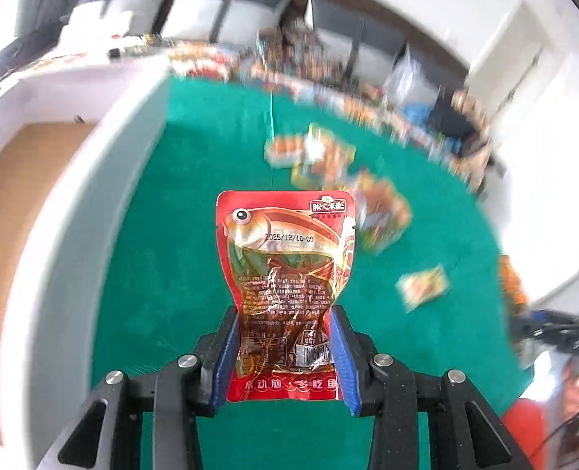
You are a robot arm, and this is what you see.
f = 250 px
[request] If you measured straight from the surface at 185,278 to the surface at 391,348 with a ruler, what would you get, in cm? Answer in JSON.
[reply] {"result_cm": 23.1}
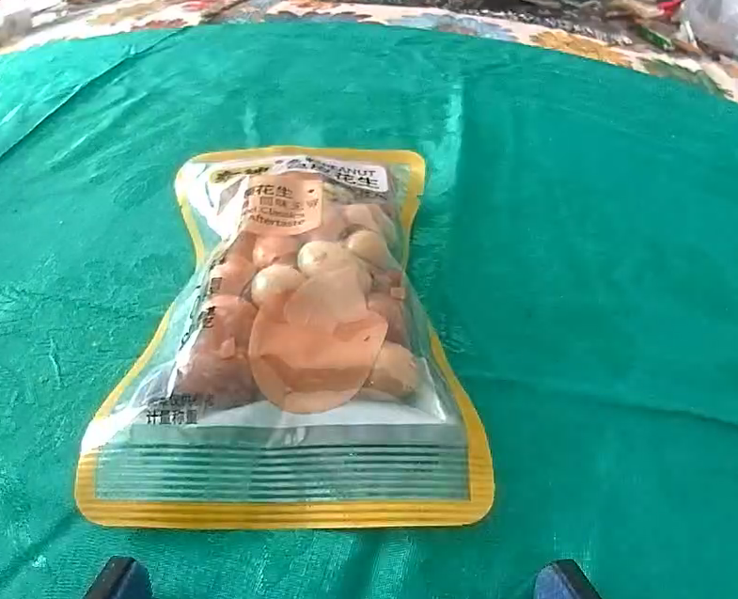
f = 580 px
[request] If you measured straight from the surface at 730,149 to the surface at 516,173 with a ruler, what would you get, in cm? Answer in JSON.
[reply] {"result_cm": 18.6}
